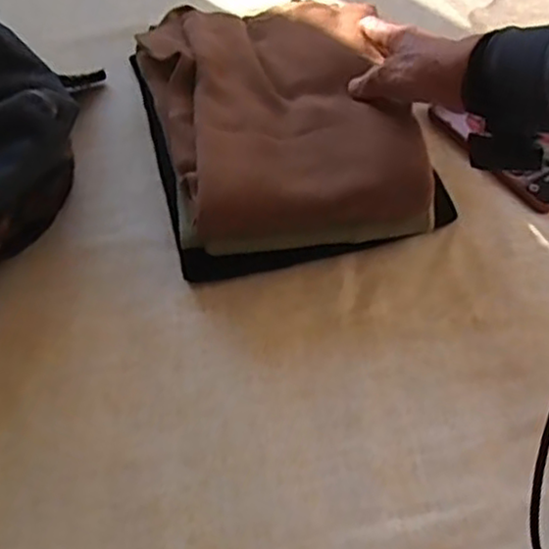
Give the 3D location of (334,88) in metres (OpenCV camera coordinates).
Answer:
(0.056, -0.171, 0.654)

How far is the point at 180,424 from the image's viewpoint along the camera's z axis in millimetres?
534

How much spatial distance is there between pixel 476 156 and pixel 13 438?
0.414 m

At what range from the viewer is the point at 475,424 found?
0.528 meters

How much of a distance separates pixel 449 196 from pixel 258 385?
0.807 feet

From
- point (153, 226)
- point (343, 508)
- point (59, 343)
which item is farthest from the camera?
point (153, 226)

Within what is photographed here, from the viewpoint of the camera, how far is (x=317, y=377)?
561 mm

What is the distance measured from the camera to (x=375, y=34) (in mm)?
649

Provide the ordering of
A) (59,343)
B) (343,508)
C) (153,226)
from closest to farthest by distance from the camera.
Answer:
(343,508), (59,343), (153,226)

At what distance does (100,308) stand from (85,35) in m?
0.361

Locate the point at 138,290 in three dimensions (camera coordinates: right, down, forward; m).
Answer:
(-0.114, 0.014, 0.603)

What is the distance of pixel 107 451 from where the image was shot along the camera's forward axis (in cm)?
51.7

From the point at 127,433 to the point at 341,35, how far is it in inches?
16.56

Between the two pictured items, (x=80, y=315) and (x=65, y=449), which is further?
(x=80, y=315)

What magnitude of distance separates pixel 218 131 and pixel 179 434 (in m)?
0.256

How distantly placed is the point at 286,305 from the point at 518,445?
0.215 meters

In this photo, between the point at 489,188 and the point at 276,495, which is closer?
the point at 276,495

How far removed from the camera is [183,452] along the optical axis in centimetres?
52.0

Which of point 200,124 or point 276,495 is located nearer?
point 276,495

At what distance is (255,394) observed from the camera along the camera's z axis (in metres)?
0.553

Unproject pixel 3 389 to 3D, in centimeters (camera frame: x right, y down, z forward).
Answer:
(-20.6, 8.8, 55.0)

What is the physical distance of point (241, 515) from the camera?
1.616 ft

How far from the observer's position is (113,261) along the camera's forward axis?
621mm
